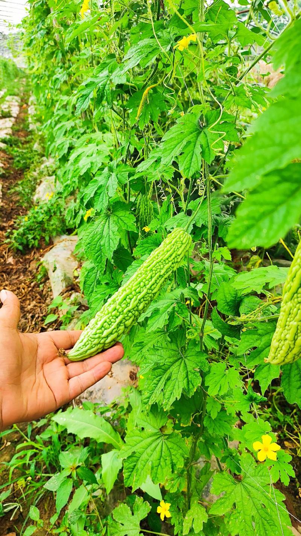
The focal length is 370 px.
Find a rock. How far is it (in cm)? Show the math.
Pixel: (61, 264)
Opposite edges: (55, 297), (65, 236)
Size in the image = sqrt((65 - 55)**2 + (297 - 236)**2) = 62 px
Real size ~ 21.9 cm
Distance = focal length * real size / size in the image = 370 * 21.9 / 62 = 130.7 cm
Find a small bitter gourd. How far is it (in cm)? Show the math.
Pixel: (132, 297)
Opposite edges: (75, 360), (187, 234)
Size in the image = sqrt((187 - 75)**2 + (360 - 234)**2) = 169 px
Real size ~ 21.1 cm
Distance = focal length * real size / size in the image = 370 * 21.1 / 169 = 46.2 cm
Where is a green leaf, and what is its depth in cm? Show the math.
Pixel: (152, 452)
Opposite edges: (133, 489), (166, 419)
Size in the image = sqrt((166 - 133)**2 + (489 - 419)**2) = 77 px
Real size ~ 10.9 cm
Distance = focal length * real size / size in the image = 370 * 10.9 / 77 = 52.4 cm
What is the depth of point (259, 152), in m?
0.216
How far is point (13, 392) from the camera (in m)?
0.584
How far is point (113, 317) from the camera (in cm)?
47.0
